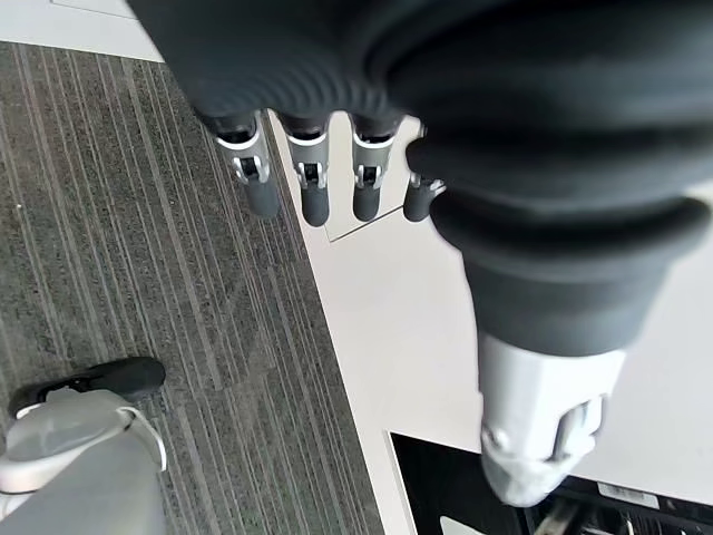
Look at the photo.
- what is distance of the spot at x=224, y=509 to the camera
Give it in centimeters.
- 59.7 centimetres
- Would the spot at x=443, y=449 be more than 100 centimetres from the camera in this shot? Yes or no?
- no
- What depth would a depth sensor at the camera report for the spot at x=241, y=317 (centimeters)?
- 66.9 centimetres
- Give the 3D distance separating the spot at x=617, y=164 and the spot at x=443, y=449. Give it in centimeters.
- 63.2 centimetres
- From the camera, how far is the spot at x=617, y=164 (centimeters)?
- 4.0 centimetres
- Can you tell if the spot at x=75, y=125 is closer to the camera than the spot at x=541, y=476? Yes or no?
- no
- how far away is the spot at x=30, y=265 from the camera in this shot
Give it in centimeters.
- 49.9 centimetres
